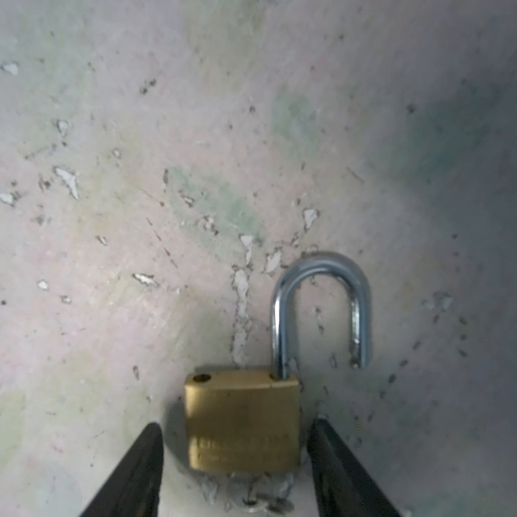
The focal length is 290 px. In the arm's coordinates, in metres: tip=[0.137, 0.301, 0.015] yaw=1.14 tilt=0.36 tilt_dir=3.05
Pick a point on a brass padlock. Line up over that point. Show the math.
Brass padlock: pixel (243, 425)
Where the gripper would land: (229, 437)
Gap right in the picture ≈ 0.005 m
Gap up in the picture ≈ 0.008 m
Picture right, in the arm's axes = (cos(yaw), sin(yaw)) = (cos(1.14), sin(1.14)) = (0.418, 0.909)
Picture up, in the arm's axes = (-sin(yaw), cos(yaw)) = (-0.909, 0.418)
Move = gap right × picture right + gap up × picture up = 0.005 × (0.418, 0.909) + 0.008 × (-0.909, 0.418) = (-0.005, 0.008) m
Target = tip + move = (0.137, 0.301) + (-0.005, 0.008) = (0.132, 0.309) m
Distance to move = √((-0.005)² + 0.008²) = 0.009 m
Already lined up (within 0.02 m)? 0.009 < 0.02, so yes
